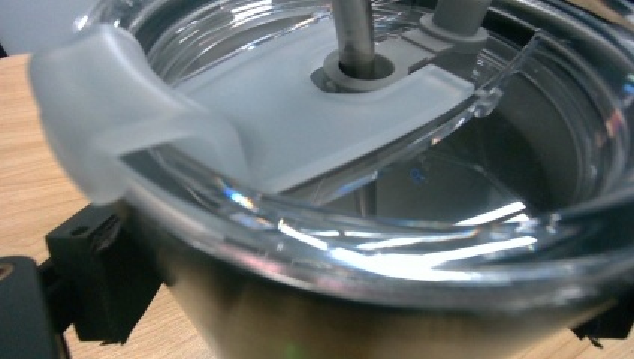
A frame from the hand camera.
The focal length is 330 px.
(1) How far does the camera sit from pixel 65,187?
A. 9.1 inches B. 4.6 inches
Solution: A. 9.1 inches
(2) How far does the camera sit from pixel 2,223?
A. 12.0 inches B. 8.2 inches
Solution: B. 8.2 inches
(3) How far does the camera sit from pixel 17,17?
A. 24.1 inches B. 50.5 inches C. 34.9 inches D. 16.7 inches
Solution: B. 50.5 inches
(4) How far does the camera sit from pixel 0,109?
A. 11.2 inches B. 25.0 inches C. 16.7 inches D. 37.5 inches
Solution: A. 11.2 inches
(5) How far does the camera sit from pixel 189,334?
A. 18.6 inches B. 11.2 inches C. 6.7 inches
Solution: C. 6.7 inches
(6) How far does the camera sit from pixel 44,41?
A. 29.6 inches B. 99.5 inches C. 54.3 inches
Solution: C. 54.3 inches
